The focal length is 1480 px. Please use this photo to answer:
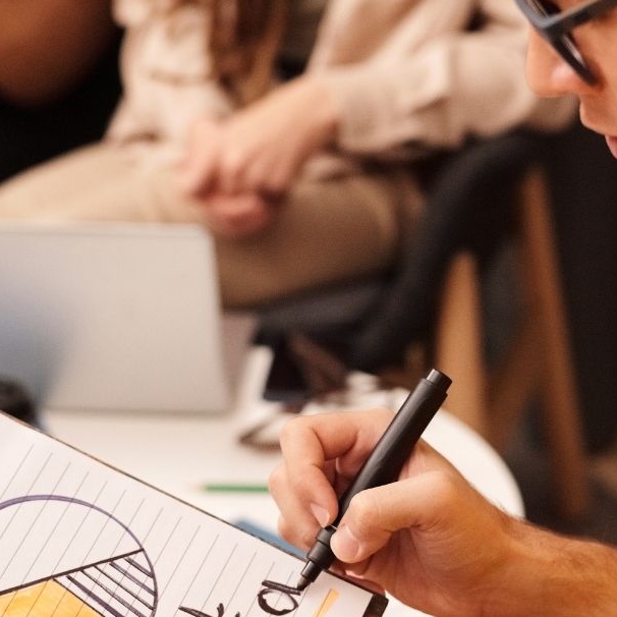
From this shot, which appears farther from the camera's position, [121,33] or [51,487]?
[121,33]

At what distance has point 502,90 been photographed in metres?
1.88

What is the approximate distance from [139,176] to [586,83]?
3.94ft

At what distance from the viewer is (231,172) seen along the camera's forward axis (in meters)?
1.84

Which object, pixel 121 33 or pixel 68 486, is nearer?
pixel 68 486

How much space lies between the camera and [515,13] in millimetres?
1920

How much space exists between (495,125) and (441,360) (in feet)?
1.03

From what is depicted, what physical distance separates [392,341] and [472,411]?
18 cm

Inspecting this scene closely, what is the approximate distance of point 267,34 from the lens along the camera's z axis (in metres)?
2.03

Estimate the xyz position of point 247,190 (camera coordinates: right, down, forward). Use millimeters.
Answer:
(-76, -147, 1846)

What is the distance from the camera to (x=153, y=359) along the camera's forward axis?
1432 millimetres

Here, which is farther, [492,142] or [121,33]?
[121,33]

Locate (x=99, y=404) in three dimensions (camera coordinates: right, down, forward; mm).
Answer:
(-206, 95, 1471)

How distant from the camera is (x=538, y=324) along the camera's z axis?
7.33 feet

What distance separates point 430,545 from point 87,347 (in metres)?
0.56

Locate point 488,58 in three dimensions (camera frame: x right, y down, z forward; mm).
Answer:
(231, -322, 1882)

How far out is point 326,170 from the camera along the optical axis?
76.9 inches

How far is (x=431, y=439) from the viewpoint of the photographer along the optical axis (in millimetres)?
1419

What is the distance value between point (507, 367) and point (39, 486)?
4.40 ft

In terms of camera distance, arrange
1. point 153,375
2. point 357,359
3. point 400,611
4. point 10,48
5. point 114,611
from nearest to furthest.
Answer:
point 114,611
point 400,611
point 153,375
point 357,359
point 10,48

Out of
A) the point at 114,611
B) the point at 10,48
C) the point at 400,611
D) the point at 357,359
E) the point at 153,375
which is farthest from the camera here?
the point at 10,48

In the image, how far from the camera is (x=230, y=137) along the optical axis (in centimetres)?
186

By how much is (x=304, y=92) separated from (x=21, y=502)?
101 centimetres
